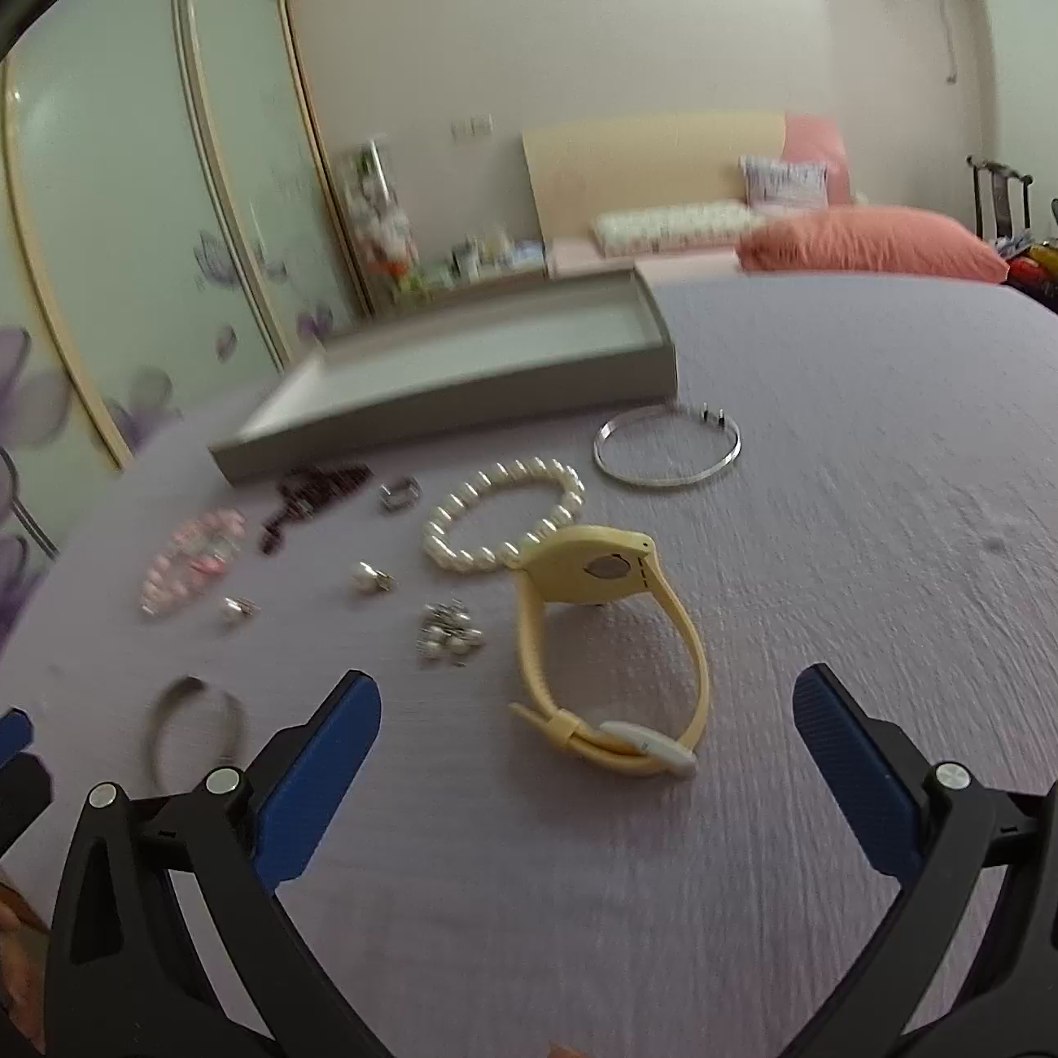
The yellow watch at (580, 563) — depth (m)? 0.167 m
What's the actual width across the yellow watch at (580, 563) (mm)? 58 mm
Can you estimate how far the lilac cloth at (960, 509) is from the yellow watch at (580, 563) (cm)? 18.3 cm
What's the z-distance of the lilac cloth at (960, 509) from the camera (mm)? 191 mm
